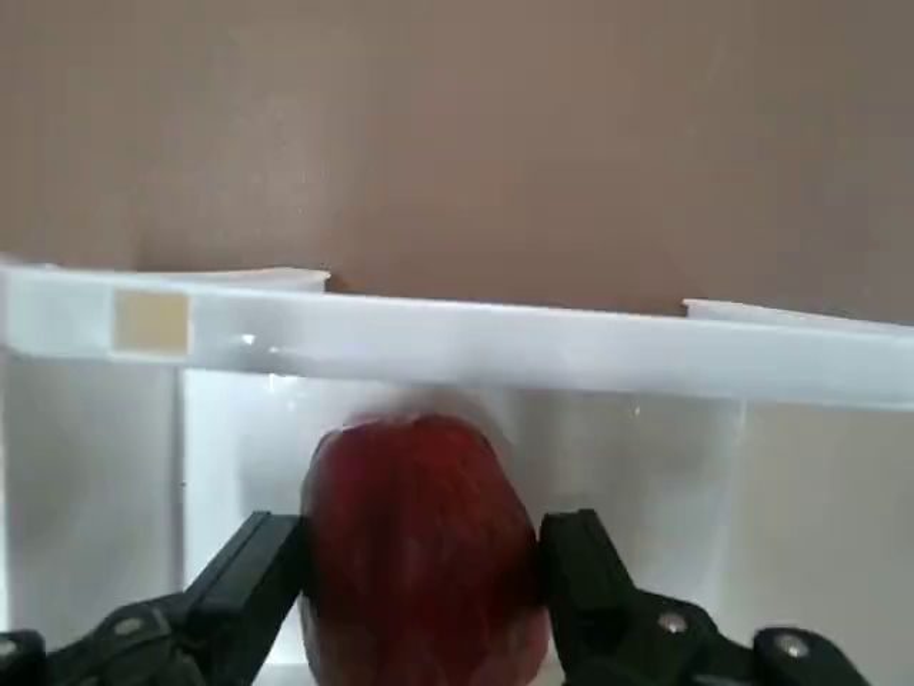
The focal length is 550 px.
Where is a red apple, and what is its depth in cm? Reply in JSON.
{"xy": [426, 600], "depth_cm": 11.3}
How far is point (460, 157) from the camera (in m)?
0.18
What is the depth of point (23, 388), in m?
0.12
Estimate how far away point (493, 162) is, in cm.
17.7
